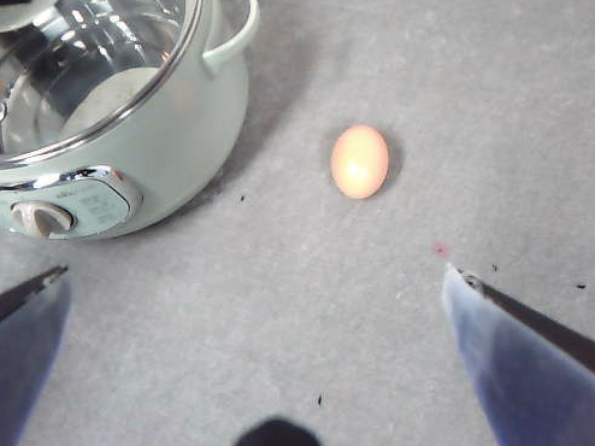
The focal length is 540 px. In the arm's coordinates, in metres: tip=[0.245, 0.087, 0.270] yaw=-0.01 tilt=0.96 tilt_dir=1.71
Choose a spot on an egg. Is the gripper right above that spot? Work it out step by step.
Egg: at (359, 160)
Going straight down, the gripper lands at: (349, 430)
Offset right in the picture ≈ 0.023 m
Offset up in the picture ≈ 0.171 m
Picture right, in the arm's axes = (cos(yaw), sin(yaw)) = (cos(-0.01), sin(-0.01)) = (1.000, -0.010)
Picture up, in the arm's axes = (-sin(yaw), cos(yaw)) = (0.010, 1.000)
Move = offset right × picture right + offset up × picture up = 0.023 × (1.000, -0.010) + 0.171 × (0.010, 1.000) = (0.025, 0.171) m
New position = tip + move = (0.245, 0.087) + (0.025, 0.171) = (0.270, 0.258) m
Length of the move = √(0.025² + 0.171²) = 0.173 m
Lined up (within 0.02 m)? 0.173 ≥ 0.02, so no
